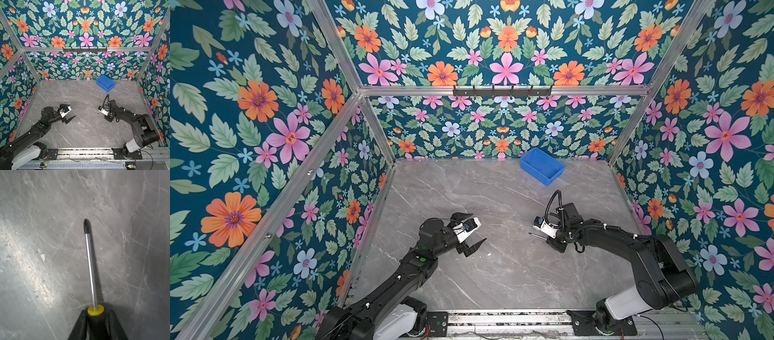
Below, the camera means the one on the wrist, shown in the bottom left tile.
Operator: To point directly at the screwdriver @ (91, 266), which way does the arm need to shift in the wrist camera view, upward or downward?
Robot: up
Operator: How far should I advance the hand so its fingertips are level with the screwdriver @ (91, 266)?
Robot: 1.7 centimeters
